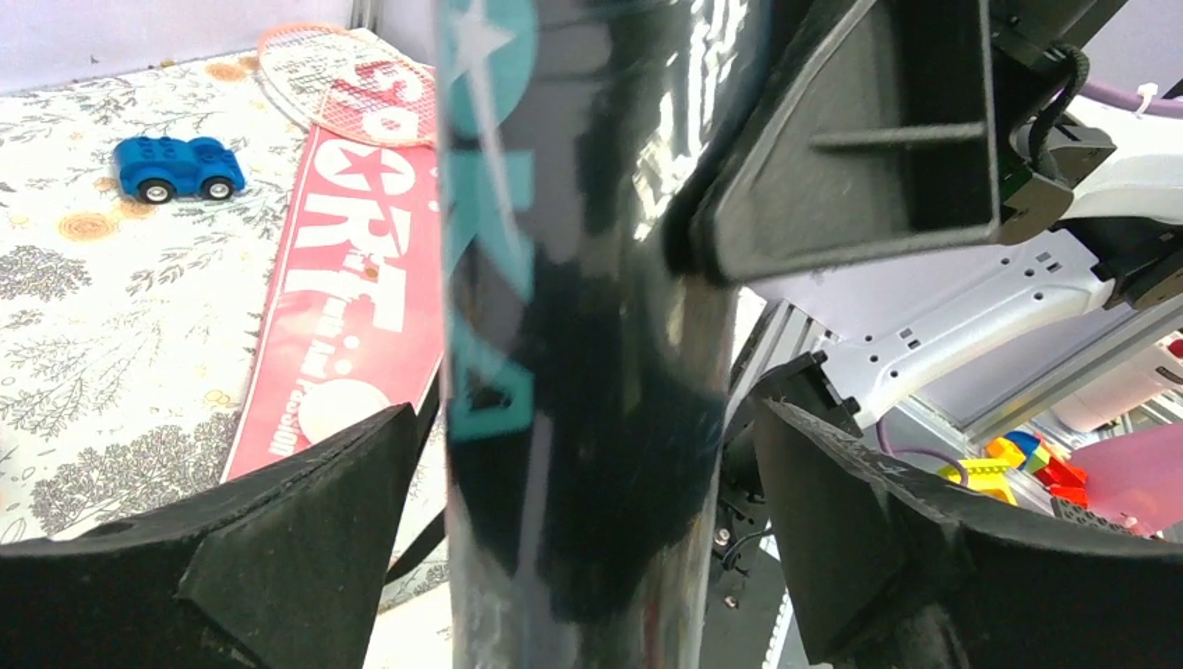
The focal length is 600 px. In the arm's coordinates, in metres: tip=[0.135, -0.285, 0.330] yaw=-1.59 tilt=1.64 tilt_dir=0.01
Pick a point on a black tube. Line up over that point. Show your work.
Black tube: pixel (601, 91)
Going straight down, the gripper lands at: (585, 416)
Gap right in the picture ≈ -0.027 m, ignoring height (the point only appears right of the landing spot because of the viewpoint)
Gap up in the picture ≈ -0.001 m
Picture right, in the arm's axes = (cos(yaw), sin(yaw)) = (cos(-1.59), sin(-1.59)) = (-0.019, -1.000)
Picture up, in the arm's axes = (-sin(yaw), cos(yaw)) = (1.000, -0.019)
Move = gap right * picture right + gap up * picture up = -0.027 * (-0.019, -1.000) + (-0.001) * (1.000, -0.019) = (0.000, 0.027) m
New position = tip + move = (0.135, -0.285) + (0.000, 0.027) = (0.135, -0.258) m
Distance to move = sqrt(0.000^2 + 0.027^2) = 0.027 m
Already lined up (within 0.02 m)? 0.027 >= 0.02, so no
